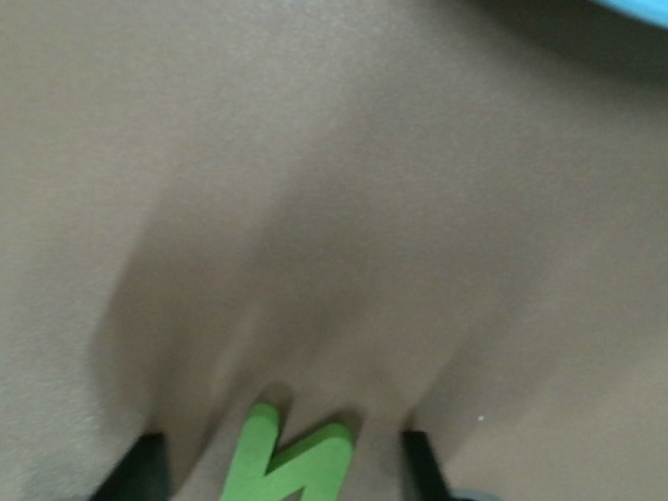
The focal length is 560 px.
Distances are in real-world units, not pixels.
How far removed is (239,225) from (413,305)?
0.163ft

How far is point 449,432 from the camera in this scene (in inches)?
6.08

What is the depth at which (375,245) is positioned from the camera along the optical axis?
0.143 meters

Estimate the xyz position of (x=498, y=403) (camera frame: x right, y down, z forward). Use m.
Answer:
(0.045, 0.042, 0.154)

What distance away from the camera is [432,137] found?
0.454ft

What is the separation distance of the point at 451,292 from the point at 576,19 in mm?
73

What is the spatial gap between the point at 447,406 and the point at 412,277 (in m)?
0.038

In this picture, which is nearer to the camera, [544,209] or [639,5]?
[639,5]

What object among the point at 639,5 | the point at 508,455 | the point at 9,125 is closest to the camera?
the point at 639,5

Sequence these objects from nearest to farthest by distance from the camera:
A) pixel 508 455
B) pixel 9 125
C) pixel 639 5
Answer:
pixel 639 5 → pixel 9 125 → pixel 508 455

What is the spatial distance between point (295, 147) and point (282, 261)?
2.9 centimetres

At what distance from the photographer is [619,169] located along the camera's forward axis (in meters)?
0.142

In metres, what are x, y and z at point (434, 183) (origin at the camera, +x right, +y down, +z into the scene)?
(0.025, -0.017, 0.141)

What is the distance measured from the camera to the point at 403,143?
0.138 meters

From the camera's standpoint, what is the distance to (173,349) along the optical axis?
145mm

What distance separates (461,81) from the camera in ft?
0.445

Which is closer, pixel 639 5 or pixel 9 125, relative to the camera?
pixel 639 5

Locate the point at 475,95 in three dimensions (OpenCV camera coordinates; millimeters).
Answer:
(35, -38, 137)

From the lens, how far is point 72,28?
129mm

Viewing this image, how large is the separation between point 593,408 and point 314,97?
0.373 ft

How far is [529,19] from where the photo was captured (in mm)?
133

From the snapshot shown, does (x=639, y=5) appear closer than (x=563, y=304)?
Yes

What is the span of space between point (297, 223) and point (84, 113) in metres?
0.058
